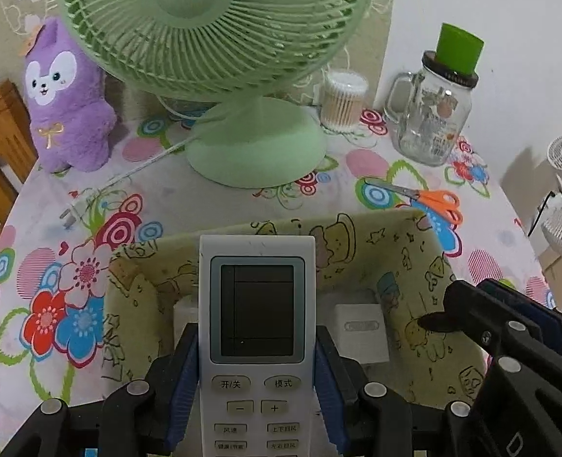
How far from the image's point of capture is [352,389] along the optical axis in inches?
3.00

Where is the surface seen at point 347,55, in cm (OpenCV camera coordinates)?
(10.0, -25.2, 37.4)

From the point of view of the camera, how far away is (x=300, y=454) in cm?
9.6

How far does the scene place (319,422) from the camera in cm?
17.7

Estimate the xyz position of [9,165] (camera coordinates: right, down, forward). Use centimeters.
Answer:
(-46.7, -12.7, 35.2)

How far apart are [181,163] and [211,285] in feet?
0.893

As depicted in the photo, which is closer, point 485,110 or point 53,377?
point 53,377

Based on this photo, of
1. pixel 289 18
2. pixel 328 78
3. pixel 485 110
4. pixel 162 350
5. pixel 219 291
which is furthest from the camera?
pixel 485 110

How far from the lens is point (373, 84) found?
0.415m

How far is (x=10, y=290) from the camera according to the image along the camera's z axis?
0.224 meters

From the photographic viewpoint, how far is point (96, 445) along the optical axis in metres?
0.054

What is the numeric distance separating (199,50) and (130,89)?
0.274m

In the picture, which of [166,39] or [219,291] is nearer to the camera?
[219,291]

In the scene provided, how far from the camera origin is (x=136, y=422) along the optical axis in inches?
2.30

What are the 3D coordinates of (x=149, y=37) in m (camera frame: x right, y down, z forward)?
(-0.080, -0.126, 0.150)

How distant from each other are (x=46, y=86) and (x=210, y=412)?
1.247 feet

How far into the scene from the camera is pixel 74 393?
177 mm

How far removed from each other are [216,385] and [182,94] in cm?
20.9

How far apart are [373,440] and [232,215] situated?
25.6cm

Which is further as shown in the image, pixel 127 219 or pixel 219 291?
pixel 127 219

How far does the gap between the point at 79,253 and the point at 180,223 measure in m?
0.115

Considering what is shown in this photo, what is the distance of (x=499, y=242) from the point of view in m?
0.297

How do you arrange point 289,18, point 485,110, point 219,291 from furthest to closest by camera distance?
point 485,110 → point 289,18 → point 219,291
